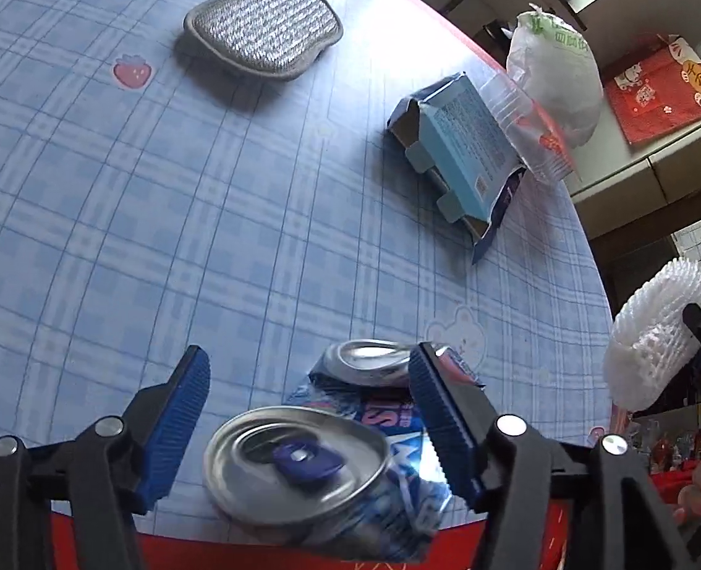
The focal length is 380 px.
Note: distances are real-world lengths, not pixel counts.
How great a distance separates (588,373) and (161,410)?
42.8cm

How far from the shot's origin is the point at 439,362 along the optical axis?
0.350ft

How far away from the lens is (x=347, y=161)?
251 millimetres

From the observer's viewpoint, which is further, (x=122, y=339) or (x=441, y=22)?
(x=441, y=22)

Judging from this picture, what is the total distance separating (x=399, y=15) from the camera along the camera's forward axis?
15.39 inches

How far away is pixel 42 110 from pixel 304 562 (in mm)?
274

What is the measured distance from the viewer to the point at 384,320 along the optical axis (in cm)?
23.0

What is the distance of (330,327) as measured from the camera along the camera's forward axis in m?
0.207

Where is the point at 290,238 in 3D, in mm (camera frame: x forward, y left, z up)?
(207, 33, 25)

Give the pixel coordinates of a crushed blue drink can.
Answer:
[311, 486]

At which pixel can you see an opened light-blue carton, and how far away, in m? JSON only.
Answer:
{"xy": [466, 151], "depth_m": 0.306}

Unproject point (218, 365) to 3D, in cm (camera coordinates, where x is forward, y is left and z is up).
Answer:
(16.5, 6.0, -3.7)

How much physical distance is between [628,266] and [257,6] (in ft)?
11.497

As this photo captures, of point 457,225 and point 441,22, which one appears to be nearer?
point 457,225

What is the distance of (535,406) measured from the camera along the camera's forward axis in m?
0.310

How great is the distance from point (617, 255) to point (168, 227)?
7.887 feet

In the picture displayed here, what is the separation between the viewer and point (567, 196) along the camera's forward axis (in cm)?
45.9

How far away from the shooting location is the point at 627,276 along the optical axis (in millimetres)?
2746

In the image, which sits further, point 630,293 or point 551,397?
point 630,293
